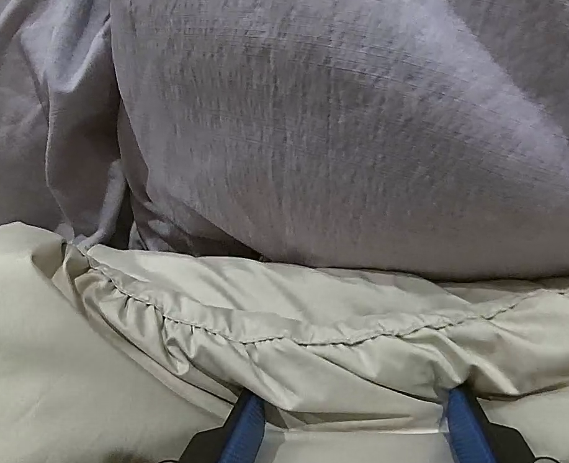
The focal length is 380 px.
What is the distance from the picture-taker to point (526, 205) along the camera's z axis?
98 millimetres

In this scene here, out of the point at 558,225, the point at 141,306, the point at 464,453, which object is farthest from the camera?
the point at 141,306

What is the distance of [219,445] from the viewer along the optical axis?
77mm

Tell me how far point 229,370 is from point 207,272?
37 millimetres

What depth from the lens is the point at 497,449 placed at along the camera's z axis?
6.4cm

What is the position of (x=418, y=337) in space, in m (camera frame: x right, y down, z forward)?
(0.036, 0.028, 0.096)

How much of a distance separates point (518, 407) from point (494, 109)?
0.087m

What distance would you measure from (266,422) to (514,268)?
9.3 centimetres

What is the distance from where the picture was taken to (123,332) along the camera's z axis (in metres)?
0.121

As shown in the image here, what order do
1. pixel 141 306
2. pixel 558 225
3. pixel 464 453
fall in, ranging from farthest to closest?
pixel 141 306 → pixel 558 225 → pixel 464 453

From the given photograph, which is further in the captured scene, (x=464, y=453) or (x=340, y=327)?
(x=340, y=327)

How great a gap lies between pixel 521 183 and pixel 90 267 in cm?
15.4

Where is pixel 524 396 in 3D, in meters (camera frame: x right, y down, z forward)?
(0.070, 0.047, 0.088)

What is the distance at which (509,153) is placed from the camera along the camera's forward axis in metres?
0.094

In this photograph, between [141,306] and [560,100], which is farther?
[141,306]

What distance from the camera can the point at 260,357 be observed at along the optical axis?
10.4 cm

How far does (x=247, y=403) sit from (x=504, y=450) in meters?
0.068

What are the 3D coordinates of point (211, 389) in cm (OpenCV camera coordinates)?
(-2.4, 4.7, 11.0)

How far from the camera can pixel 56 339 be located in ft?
0.379

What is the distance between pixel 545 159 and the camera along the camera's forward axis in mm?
93

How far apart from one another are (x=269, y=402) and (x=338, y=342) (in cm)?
2.6

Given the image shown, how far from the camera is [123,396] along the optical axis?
0.107 m
